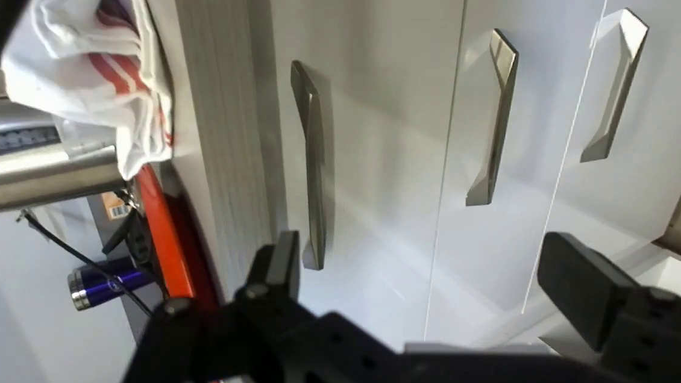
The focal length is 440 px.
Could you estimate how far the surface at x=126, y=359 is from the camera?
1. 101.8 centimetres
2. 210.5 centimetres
1
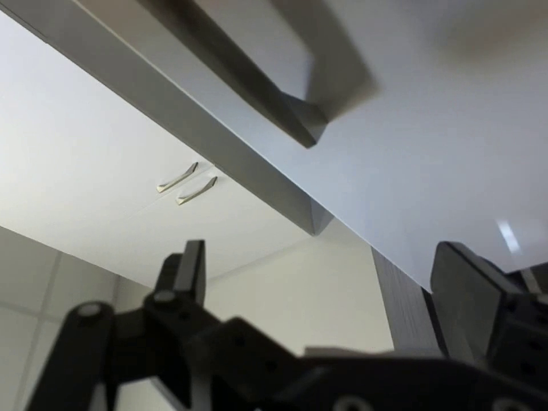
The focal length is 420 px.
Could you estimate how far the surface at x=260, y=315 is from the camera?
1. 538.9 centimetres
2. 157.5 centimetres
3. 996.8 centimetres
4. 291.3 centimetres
2
